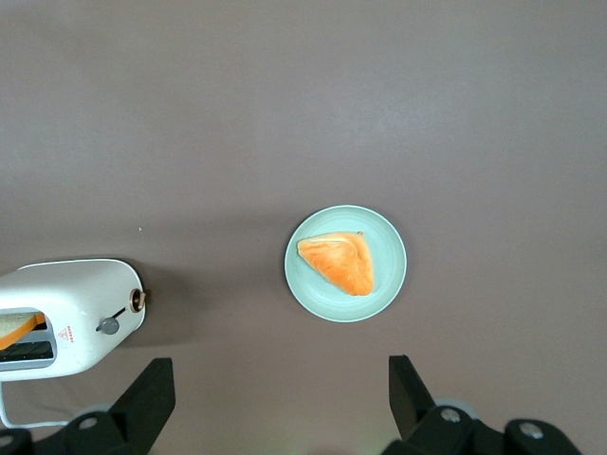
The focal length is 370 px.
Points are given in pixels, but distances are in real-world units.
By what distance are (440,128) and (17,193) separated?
71.4 centimetres

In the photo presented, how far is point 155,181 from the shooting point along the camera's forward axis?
0.606m

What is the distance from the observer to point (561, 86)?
56.9 centimetres

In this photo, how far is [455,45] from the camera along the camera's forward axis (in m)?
0.561

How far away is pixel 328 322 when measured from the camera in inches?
25.35

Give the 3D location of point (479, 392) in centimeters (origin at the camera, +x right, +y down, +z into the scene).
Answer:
(31.4, 30.2, 66.3)

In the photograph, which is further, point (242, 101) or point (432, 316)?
point (432, 316)

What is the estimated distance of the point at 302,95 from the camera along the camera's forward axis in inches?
22.75

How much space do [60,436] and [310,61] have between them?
0.576 meters

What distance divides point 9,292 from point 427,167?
0.631 meters

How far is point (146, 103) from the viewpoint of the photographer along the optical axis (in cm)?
58.5

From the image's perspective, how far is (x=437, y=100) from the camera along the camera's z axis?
575 mm

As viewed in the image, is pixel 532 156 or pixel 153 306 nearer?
pixel 532 156

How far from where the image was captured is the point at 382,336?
64.7 cm

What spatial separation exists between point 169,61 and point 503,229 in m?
0.609

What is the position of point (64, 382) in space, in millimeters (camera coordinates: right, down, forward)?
(-453, 288, 675)
